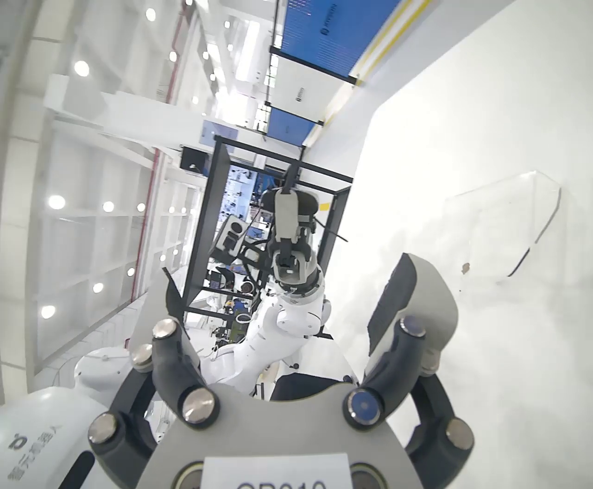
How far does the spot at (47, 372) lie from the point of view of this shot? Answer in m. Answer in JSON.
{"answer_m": 2.52}

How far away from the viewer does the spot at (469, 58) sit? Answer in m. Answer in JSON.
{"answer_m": 0.31}

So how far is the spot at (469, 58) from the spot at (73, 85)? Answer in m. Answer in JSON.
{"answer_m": 3.23}

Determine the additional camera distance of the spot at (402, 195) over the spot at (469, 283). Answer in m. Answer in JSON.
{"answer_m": 0.16}

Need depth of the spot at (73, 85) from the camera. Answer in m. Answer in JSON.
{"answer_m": 2.02}

